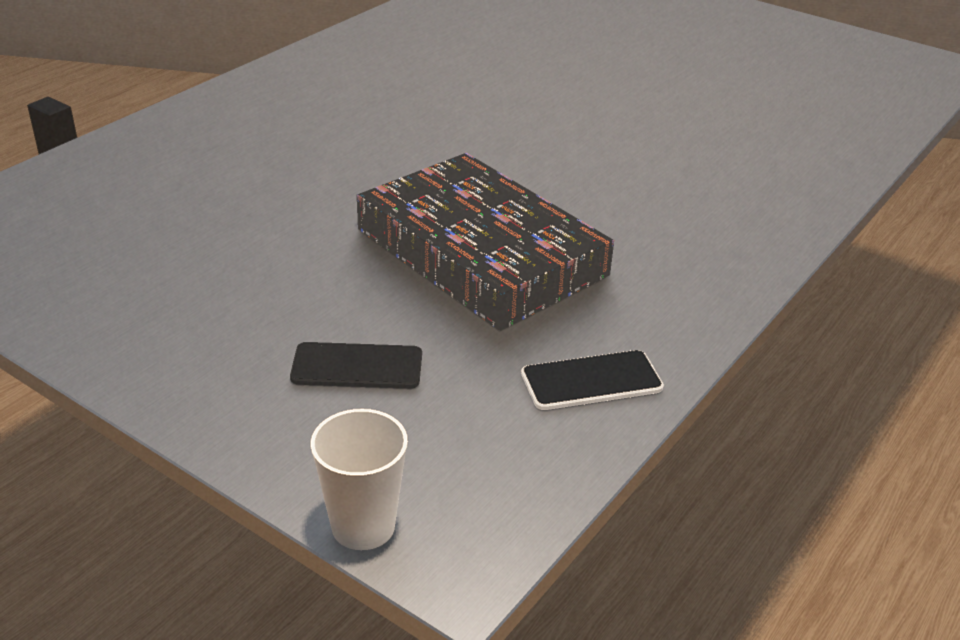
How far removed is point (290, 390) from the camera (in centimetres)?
122.3

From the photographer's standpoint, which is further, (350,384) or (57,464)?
(57,464)

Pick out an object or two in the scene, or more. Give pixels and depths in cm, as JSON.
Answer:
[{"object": "cup", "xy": [362, 493], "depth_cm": 98.4}, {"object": "phone", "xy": [591, 379], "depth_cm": 124.0}]

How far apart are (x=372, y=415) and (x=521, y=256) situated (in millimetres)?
388

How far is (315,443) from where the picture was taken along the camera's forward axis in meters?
1.002

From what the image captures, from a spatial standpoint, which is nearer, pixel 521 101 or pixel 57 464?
pixel 521 101

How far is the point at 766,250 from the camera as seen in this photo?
147.8cm

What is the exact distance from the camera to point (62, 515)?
2.172 metres

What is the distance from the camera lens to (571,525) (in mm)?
1076

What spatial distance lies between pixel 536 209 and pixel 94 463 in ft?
4.232

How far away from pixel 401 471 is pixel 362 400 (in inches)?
8.64

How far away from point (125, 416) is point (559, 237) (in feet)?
1.829

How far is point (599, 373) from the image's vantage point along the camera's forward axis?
1249mm

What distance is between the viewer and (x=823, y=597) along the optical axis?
206.7 centimetres

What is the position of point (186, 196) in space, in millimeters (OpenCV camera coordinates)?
(-407, -171, 1544)

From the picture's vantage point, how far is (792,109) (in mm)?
1820

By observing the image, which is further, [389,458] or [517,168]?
[517,168]

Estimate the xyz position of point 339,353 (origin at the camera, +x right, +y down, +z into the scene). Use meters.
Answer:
(-0.160, 0.038, 1.264)
